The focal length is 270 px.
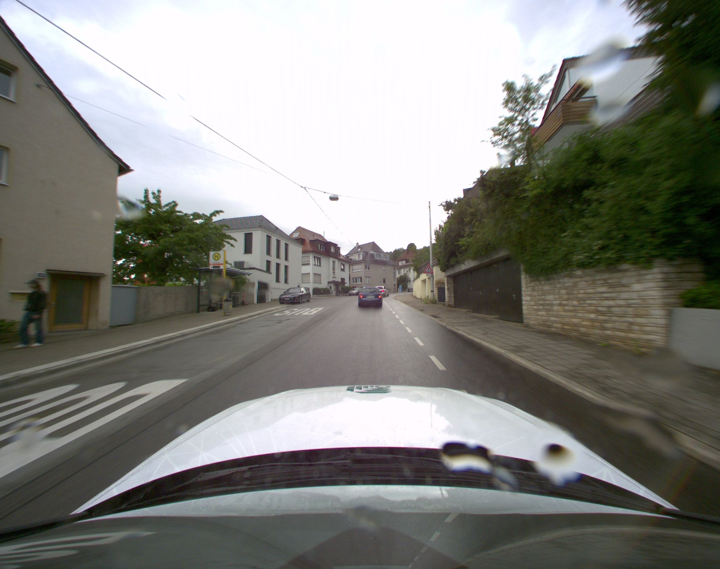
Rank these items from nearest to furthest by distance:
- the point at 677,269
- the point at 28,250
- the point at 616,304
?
the point at 677,269 < the point at 616,304 < the point at 28,250

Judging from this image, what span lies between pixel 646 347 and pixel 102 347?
12.0 meters

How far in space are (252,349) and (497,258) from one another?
10.2 m

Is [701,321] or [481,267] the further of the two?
[481,267]

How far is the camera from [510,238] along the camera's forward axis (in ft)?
28.9

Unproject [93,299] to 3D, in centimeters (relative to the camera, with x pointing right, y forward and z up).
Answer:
(-1084, 1076, -64)

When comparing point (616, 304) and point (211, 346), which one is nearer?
point (616, 304)

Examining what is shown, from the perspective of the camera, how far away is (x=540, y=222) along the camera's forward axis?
27.2ft

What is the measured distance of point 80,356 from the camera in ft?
19.4

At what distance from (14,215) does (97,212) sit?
2.16 m

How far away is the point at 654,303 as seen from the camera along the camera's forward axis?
5006 millimetres

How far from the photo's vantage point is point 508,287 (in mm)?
11103

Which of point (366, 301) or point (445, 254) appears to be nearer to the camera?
point (445, 254)

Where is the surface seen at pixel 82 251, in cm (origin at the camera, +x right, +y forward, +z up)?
(-1083, 1033, 120)

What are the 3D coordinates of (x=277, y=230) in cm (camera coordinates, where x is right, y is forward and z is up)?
(-1143, 3536, 677)

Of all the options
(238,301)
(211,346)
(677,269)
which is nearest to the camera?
(677,269)

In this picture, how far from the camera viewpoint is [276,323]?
11541 millimetres

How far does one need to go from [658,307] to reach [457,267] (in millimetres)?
11269

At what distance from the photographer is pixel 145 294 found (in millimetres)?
12757

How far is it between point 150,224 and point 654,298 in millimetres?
22661

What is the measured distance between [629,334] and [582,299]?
137 cm

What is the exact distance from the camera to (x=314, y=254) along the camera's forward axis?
1858 inches

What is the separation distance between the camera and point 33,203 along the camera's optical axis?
30.4 feet
